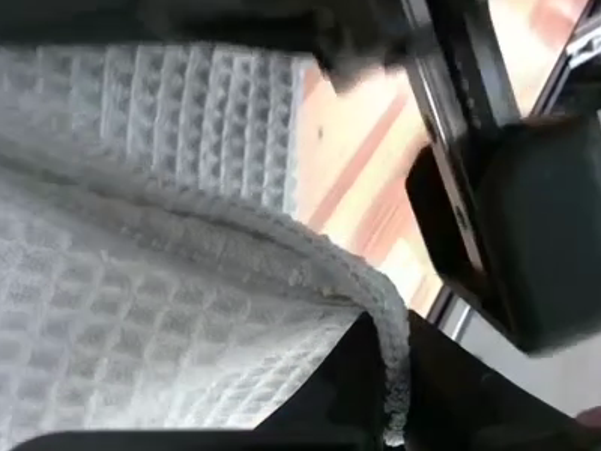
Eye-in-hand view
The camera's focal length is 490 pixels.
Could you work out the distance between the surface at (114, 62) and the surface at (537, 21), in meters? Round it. 0.29 meters
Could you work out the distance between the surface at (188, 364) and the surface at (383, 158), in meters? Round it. 0.13 meters
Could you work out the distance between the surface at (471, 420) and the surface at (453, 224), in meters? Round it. 0.08 meters
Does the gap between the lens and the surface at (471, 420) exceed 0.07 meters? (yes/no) no
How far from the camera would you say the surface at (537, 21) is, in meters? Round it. 0.32 meters
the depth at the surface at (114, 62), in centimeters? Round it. 14 centimeters
